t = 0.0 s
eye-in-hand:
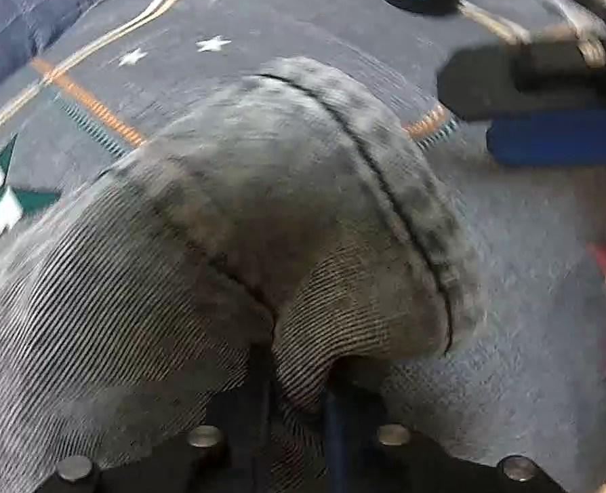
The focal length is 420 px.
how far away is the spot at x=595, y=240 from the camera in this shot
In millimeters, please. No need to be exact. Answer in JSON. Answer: {"answer_mm": 165}
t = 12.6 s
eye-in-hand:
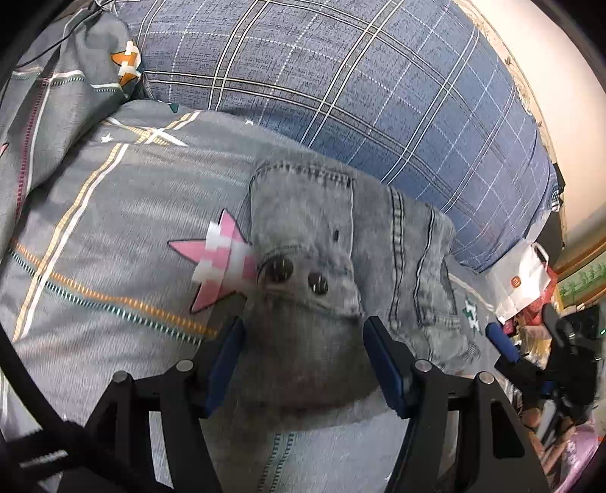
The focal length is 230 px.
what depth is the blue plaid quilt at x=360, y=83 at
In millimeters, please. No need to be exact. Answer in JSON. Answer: {"answer_mm": 257}
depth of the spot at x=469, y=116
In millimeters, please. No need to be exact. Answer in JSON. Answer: {"answer_mm": 281}
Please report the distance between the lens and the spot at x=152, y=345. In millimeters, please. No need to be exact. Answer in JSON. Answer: {"answer_mm": 123}
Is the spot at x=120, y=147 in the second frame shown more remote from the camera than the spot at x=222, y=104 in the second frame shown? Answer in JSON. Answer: {"answer": false}
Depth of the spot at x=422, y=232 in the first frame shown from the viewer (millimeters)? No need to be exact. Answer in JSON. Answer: {"answer_mm": 100}
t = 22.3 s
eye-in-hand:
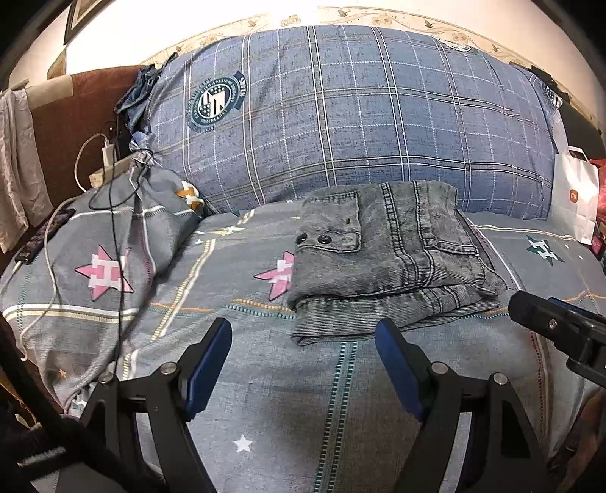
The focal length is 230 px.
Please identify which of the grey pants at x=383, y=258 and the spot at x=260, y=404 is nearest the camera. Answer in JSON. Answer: {"answer": "spot at x=260, y=404"}
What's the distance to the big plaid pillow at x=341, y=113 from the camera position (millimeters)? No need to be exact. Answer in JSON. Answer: {"answer_mm": 398}
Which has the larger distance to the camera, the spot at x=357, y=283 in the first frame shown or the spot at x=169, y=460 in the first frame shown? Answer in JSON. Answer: {"answer": "spot at x=357, y=283 in the first frame shown"}
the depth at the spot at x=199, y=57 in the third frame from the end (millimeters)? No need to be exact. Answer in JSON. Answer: {"answer_mm": 208}
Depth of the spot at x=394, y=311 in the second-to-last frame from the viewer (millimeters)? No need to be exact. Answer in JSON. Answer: {"answer_mm": 168}
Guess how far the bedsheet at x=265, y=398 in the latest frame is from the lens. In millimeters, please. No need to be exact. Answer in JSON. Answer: {"answer_mm": 172}
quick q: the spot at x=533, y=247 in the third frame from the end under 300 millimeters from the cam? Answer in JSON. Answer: {"answer": true}
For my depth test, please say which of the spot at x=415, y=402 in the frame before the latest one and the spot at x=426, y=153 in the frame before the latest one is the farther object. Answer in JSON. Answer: {"answer": "spot at x=426, y=153 in the frame before the latest one"}
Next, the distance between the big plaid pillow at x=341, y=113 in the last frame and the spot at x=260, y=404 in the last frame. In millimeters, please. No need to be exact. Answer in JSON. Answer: {"answer_mm": 490}
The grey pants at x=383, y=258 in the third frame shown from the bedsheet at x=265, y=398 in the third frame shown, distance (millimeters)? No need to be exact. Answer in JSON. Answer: {"answer_mm": 166}
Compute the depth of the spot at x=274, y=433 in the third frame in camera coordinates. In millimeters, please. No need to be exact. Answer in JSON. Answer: {"answer_mm": 149}
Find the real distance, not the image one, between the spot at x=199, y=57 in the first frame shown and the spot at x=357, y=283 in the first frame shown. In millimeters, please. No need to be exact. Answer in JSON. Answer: {"answer_mm": 171}
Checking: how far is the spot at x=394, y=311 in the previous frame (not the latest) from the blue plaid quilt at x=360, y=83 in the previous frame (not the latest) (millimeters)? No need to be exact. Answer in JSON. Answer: {"answer_mm": 309}
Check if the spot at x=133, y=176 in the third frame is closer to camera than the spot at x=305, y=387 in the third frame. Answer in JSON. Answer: {"answer": false}
